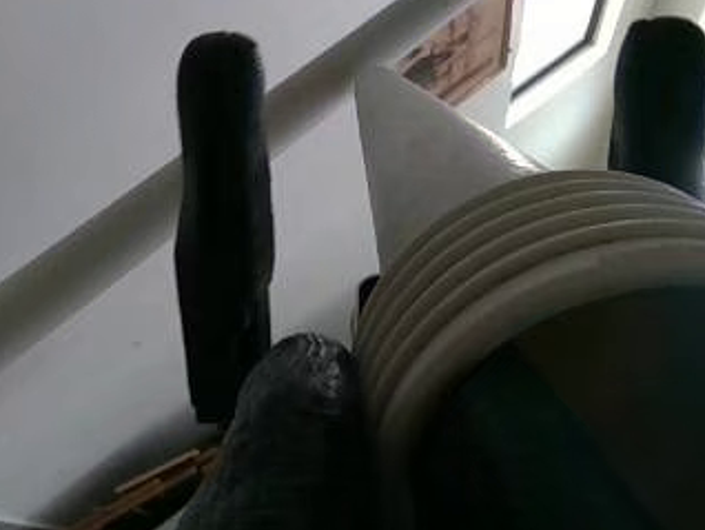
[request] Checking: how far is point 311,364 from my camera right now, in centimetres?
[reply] 8
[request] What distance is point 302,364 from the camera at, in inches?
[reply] 3
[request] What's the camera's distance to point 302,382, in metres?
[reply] 0.07
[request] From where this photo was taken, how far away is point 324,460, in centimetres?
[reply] 7
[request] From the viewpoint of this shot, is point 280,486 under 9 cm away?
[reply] yes
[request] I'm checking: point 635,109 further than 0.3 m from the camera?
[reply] no
